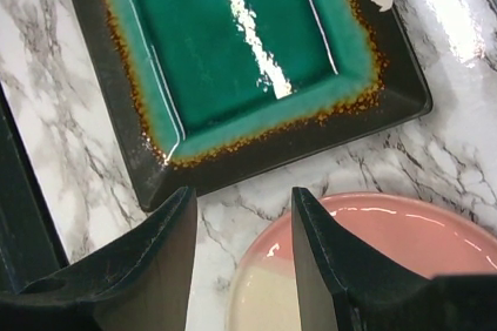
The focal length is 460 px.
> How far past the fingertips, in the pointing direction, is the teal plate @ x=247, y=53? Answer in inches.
6.1 inches
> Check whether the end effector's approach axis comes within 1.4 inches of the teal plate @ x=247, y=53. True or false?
False
